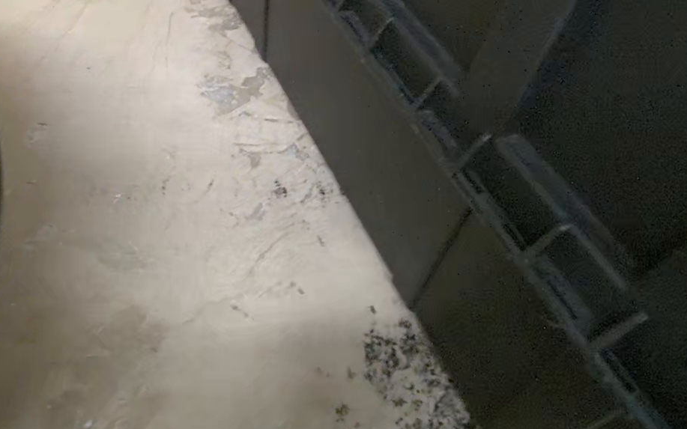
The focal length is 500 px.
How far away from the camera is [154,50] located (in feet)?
1.064

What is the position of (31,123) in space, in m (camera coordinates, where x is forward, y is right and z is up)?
(0.265, -0.179, 0.049)

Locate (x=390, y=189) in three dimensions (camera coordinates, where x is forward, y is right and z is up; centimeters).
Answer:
(22.6, 1.9, 1.1)

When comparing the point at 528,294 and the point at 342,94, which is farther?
the point at 342,94

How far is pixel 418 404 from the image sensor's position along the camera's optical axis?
0.732 ft

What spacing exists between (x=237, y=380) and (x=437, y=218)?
0.103 m

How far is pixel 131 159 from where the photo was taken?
266mm

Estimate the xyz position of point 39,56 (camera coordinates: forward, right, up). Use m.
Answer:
(0.298, -0.197, 0.095)

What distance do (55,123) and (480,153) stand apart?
0.236 meters

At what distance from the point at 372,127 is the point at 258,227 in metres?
0.078

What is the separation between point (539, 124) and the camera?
148 mm

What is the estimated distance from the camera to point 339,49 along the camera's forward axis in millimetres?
228

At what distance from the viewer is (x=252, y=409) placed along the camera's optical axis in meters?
0.205

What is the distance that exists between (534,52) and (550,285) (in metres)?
0.057

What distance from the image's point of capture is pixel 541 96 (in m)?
0.144

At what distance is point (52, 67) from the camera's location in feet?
0.969

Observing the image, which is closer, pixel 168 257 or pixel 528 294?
pixel 528 294

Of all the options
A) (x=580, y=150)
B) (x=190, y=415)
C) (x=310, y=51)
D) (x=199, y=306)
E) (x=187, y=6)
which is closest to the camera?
(x=580, y=150)

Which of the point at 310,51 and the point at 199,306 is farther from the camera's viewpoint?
the point at 310,51

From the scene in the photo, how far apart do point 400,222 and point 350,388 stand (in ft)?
0.228

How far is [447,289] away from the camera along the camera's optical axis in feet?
0.682

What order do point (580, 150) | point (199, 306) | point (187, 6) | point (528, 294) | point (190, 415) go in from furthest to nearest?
point (187, 6) > point (199, 306) > point (190, 415) > point (528, 294) > point (580, 150)

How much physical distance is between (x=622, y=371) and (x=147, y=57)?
0.302 m
